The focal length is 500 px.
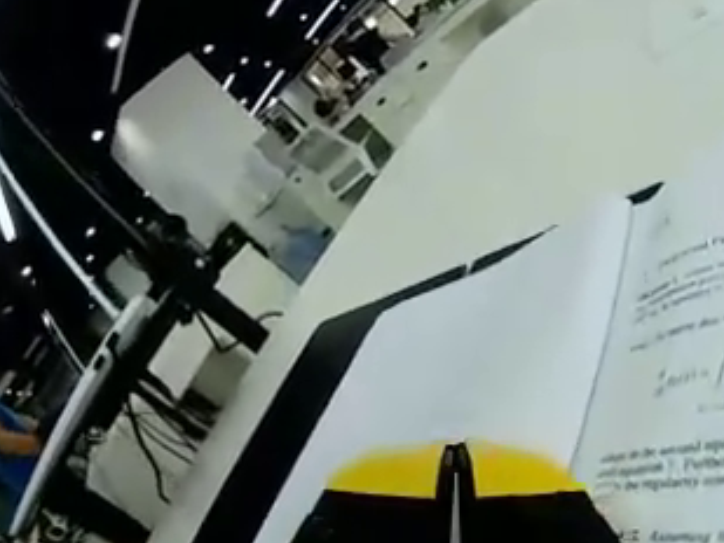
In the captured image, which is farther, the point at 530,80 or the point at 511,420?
the point at 530,80

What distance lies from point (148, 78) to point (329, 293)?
5056 mm

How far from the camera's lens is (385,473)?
0.303ft

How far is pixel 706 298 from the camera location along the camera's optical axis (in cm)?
10.5

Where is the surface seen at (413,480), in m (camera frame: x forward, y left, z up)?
(0.089, -0.009, -0.040)

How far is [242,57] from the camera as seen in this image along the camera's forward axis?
512.7 centimetres

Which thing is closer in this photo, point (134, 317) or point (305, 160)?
point (134, 317)

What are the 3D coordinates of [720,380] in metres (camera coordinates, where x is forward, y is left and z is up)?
(0.087, -0.078, -0.026)

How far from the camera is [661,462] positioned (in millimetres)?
88

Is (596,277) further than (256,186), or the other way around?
(256,186)

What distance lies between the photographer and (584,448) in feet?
0.364

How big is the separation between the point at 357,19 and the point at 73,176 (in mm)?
5342

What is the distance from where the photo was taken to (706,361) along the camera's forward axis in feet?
0.308

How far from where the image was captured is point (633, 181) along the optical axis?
0.183 metres

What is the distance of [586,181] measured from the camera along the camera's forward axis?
0.215 metres

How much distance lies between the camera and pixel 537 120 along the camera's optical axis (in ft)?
1.088

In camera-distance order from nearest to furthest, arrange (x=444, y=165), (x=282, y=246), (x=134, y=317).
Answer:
(x=134, y=317) → (x=444, y=165) → (x=282, y=246)

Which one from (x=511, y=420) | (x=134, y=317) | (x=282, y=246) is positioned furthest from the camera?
(x=282, y=246)

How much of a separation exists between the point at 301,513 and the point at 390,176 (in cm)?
48.3

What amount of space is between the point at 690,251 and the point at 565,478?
3.11 inches

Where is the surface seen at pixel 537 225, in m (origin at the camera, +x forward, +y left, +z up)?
(0.227, -0.084, 0.022)

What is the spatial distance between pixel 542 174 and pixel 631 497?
207mm

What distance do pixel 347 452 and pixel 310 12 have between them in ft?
18.980
